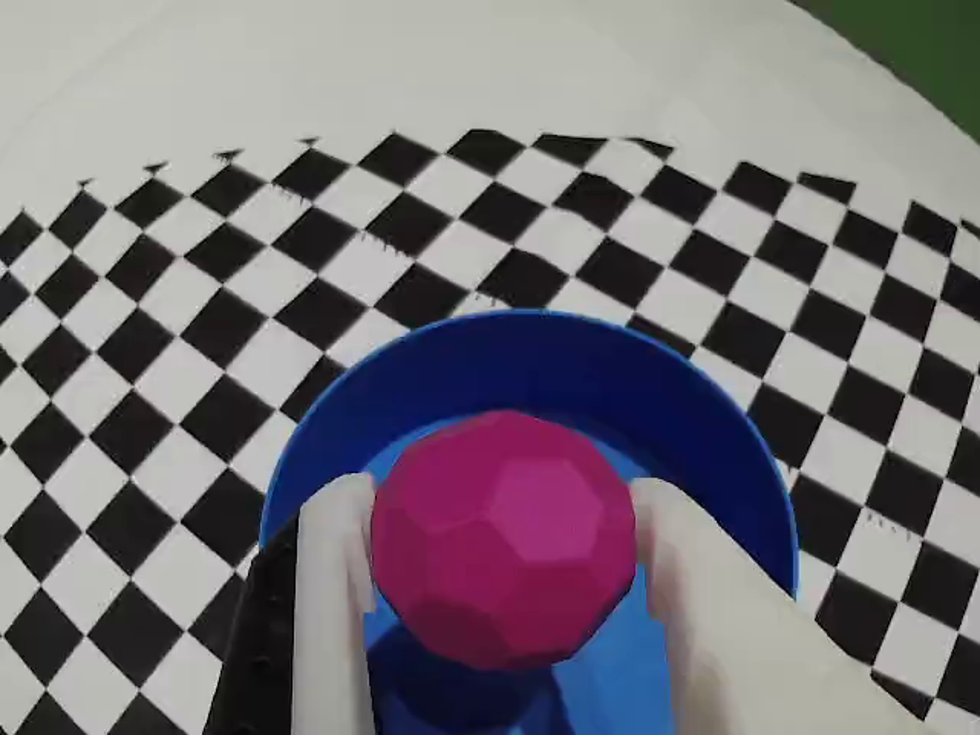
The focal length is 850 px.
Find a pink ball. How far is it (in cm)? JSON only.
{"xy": [506, 536], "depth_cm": 10.1}
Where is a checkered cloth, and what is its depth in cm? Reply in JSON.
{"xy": [186, 299], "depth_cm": 22.2}
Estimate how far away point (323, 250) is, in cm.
23.6
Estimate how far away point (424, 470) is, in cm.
11.1
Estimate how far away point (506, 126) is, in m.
0.273
